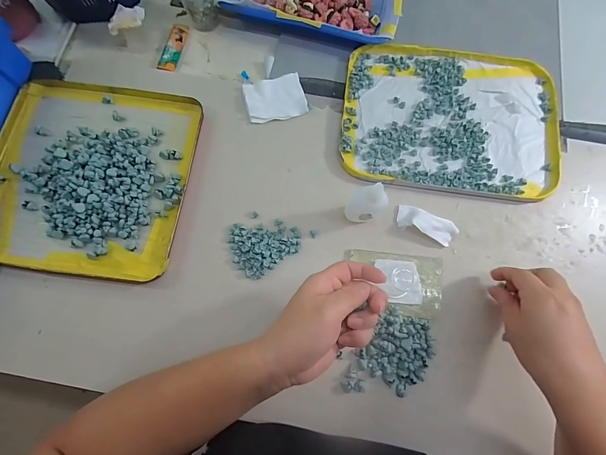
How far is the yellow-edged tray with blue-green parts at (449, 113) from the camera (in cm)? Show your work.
Opposite edges: (343, 106), (560, 136)
Actual size ≈ 28.9 cm
Size in pixels = √((560 − 343)² + (136 − 106)²) = 219 px
Focal length ≈ 320 px
Depth = focal length × actual size ÷ size in pixels = 320 × 28.9 ÷ 219 = 42.2 cm
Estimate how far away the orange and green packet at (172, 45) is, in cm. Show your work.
Opposite edges: (182, 24), (165, 70)
Actual size ≈ 7.0 cm
Size in pixels = √((182 − 165)² + (70 − 24)²) = 49 px
Depth = focal length × actual size ÷ size in pixels = 320 × 7.0 ÷ 49 = 45.7 cm
